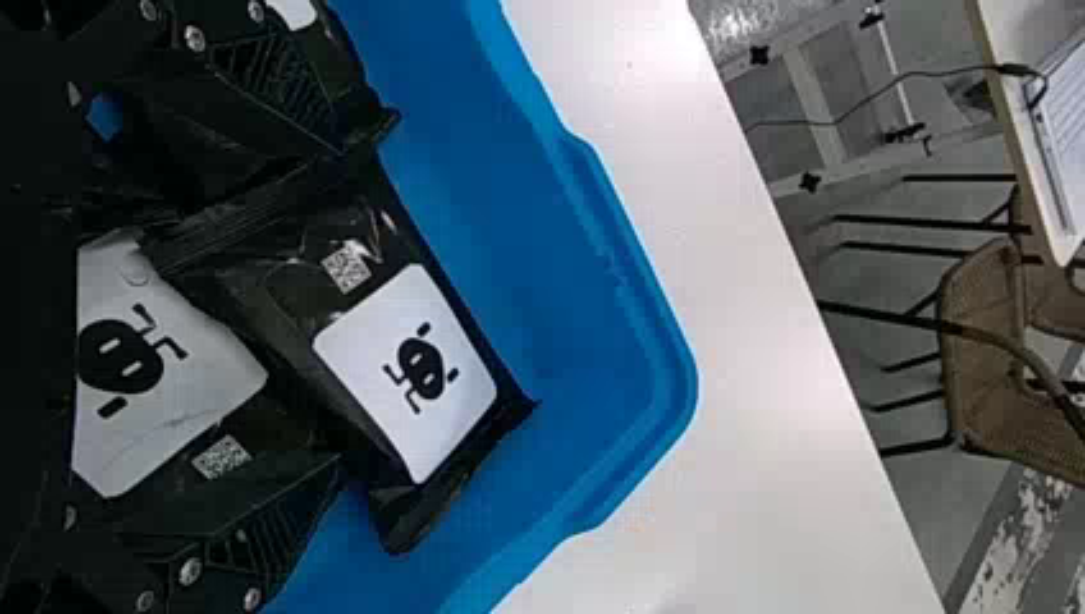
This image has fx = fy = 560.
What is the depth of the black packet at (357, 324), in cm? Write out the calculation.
True size ≈ 13.0 cm
Edges: (251, 195), (476, 468)
Apparent size = sqrt((476 - 251)^2 + (468 - 195)^2) = 354 px
Depth = focal length * true size / apparent size = 560 * 13.0 / 354 = 20.6 cm
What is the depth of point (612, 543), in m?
0.296
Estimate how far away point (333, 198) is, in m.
0.203
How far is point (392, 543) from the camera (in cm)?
20.1
